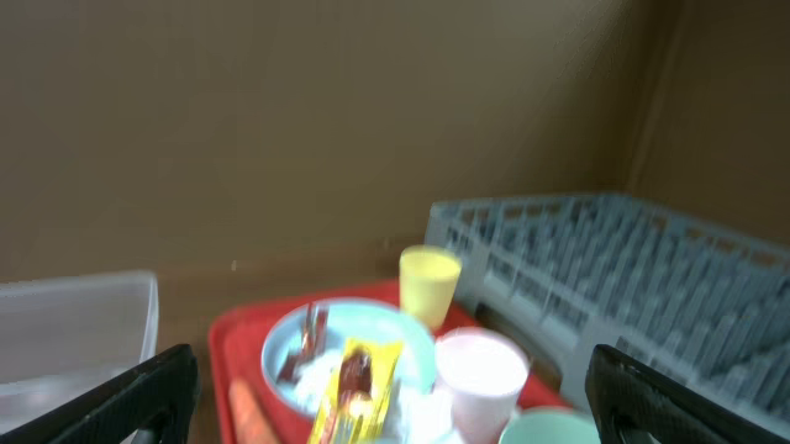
Within the frame, could more equal-width items be lined up side by side to the left of the orange carrot at <245, 407> than to its right? Return JSON.
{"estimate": "no"}
Pulling the orange carrot at <245, 407> to centre it in the picture: is the leading edge its right or left side? Return JSON.
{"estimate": "right"}
